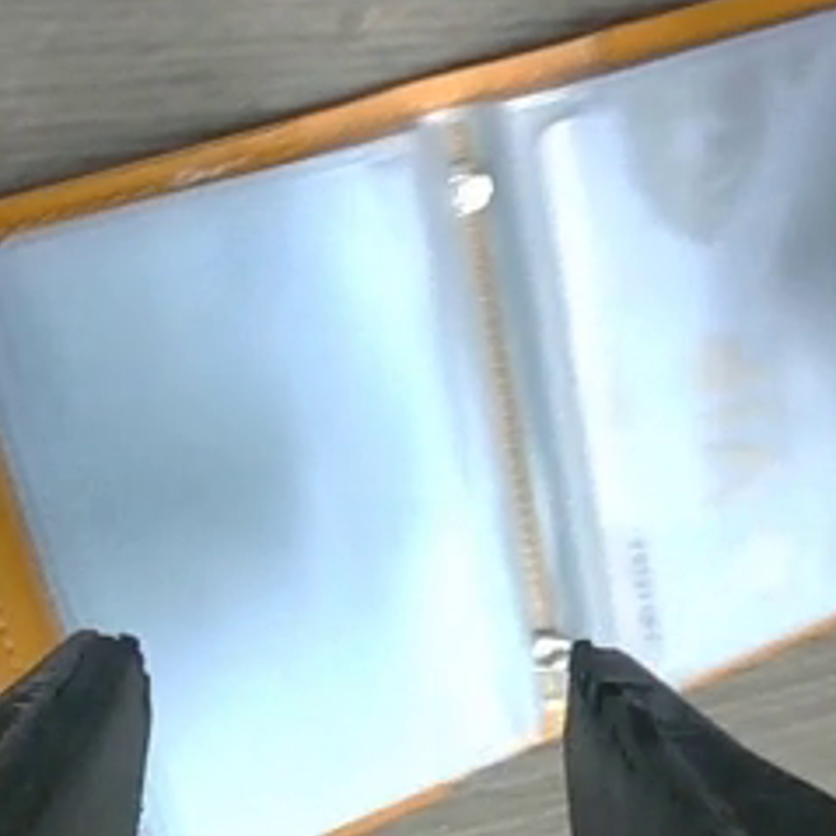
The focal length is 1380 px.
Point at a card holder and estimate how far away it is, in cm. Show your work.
Pixel: (404, 393)
Opposite edges: (301, 122), (480, 765)
Span in the image = sqrt((480 - 301)^2 + (765 - 122)^2) = 667 px
Actual span: about 9.7 cm
Distance = focal length * actual span / span in the image = 1380 * 9.7 / 667 = 20.1 cm
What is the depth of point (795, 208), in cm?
19.7
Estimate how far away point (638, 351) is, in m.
0.20
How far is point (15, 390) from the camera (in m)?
0.17
